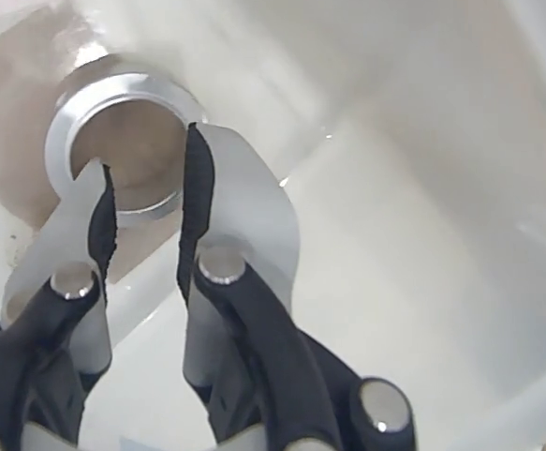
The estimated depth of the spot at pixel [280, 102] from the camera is 15.1 cm.
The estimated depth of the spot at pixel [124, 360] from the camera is 18.9 cm.
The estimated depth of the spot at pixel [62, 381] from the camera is 7.6 cm.
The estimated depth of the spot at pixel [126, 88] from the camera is 12.1 cm.
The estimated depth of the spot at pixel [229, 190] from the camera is 10.1 cm.
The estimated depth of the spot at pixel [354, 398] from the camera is 7.9 cm.
